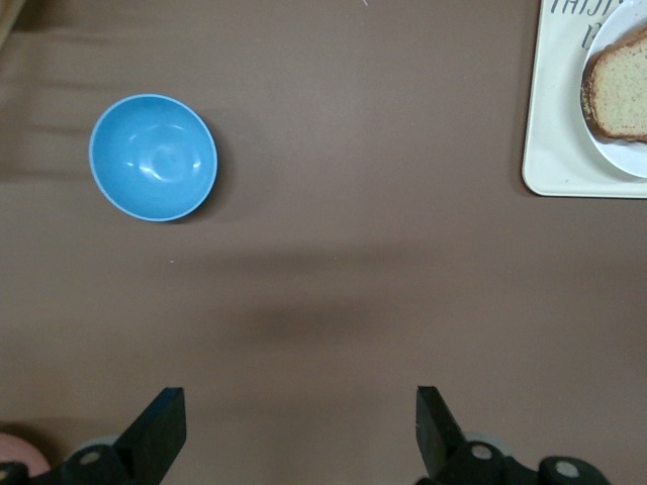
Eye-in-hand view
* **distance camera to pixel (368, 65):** 46.3 centimetres
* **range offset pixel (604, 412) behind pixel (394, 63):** 10.1 centimetres
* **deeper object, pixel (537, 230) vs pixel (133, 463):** pixel (537, 230)
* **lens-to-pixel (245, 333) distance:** 51.6 centimetres
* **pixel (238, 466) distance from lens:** 55.1 centimetres
